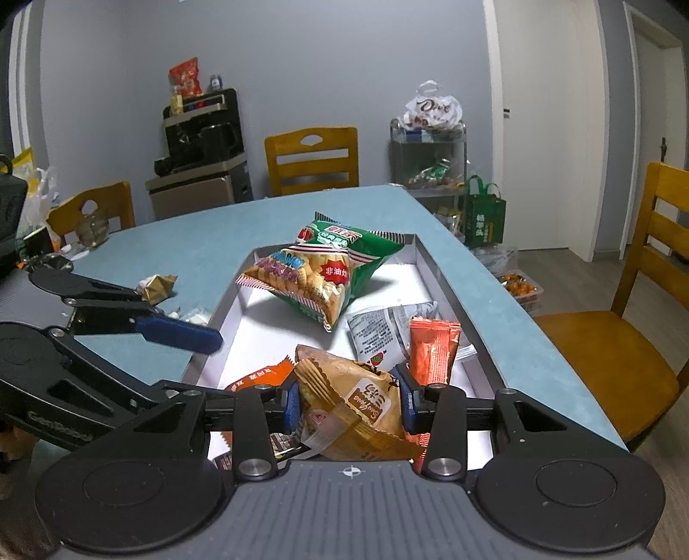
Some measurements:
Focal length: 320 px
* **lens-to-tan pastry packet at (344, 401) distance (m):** 0.11
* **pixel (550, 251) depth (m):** 2.00
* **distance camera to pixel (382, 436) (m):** 0.11
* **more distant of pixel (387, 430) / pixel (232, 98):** pixel (232, 98)
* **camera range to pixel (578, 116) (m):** 1.47
